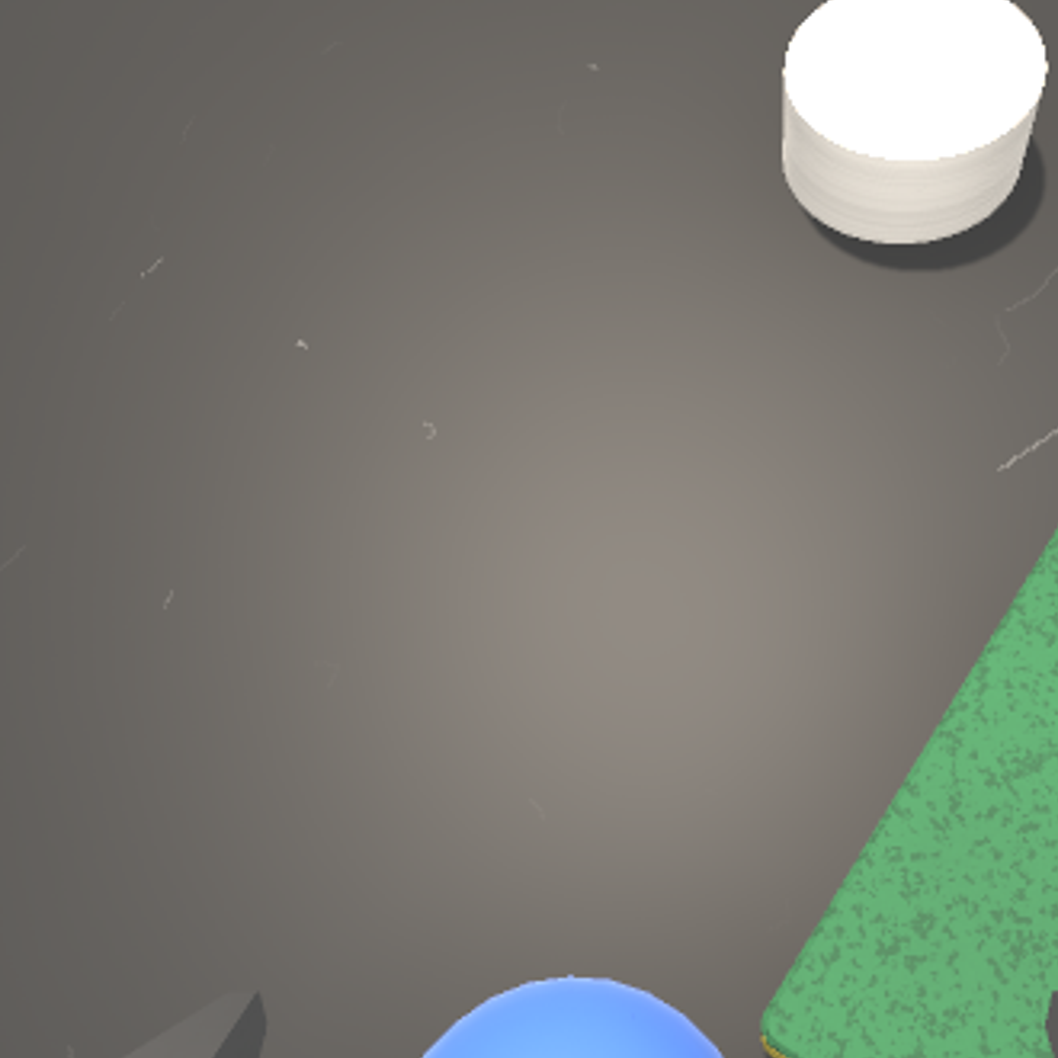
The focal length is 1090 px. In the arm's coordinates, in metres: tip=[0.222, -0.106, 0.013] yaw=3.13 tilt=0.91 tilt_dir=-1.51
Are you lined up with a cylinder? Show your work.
Cylinder: pixel (908, 107)
Spot straight below the gripper: (675, 1026)
Error right in the picture ~ 0.054 m
Error up in the picture ~ 0.194 m
Picture right, in the arm's axes = (cos(yaw), sin(yaw)) = (cos(3.13), sin(3.13)) = (-1.000, 0.012)
Picture up, in the arm's axes = (-sin(yaw), cos(yaw)) = (-0.012, -1.000)
Move = error right * picture right + error up * picture up = 0.054 * (-1.000, 0.012) + 0.194 * (-0.012, -1.000) = (-0.056, -0.193) m
Target = tip + move = (0.222, -0.106) + (-0.056, -0.193) = (0.166, -0.299) m
Length of the move = sqrt((-0.056)**2 + (-0.193)**2) = 0.201 m
Lined up (within 0.02 m)? 0.201 >= 0.02, so no
